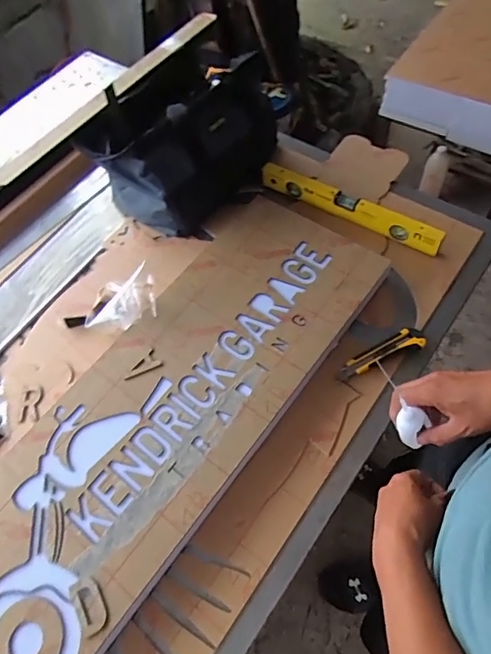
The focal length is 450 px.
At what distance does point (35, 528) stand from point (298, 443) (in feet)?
1.335

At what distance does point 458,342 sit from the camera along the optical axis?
1.618m

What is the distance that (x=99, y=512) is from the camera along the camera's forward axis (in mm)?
658

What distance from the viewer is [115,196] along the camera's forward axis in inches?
38.77

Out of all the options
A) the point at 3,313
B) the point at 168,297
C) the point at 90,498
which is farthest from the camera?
the point at 3,313

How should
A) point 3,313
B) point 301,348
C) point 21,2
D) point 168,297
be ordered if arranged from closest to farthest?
point 301,348 → point 168,297 → point 3,313 → point 21,2

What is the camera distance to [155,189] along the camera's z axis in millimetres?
833

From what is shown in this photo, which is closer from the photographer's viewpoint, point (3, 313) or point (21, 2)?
point (3, 313)

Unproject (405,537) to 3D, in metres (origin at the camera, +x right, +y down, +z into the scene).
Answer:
(0.157, 0.207, 0.444)

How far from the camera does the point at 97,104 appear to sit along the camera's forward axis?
1056mm

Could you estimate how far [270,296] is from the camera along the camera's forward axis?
2.642 ft

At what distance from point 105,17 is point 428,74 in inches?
49.11

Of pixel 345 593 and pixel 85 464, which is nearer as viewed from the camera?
pixel 85 464

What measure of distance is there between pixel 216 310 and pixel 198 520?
34.3 cm

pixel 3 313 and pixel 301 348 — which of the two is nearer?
pixel 301 348

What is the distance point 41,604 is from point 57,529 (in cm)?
9.3

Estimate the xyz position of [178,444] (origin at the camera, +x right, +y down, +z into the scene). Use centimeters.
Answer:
(-10.3, 18.0, 69.1)

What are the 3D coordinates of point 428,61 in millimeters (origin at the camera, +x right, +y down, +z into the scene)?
(532, -774, 1320)

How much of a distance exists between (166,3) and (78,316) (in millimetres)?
1461

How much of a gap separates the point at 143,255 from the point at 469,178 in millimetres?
1462

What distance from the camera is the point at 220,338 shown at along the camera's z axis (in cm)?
77.3

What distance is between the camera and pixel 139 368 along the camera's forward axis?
75.4 cm

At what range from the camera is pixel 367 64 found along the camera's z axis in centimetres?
230.6
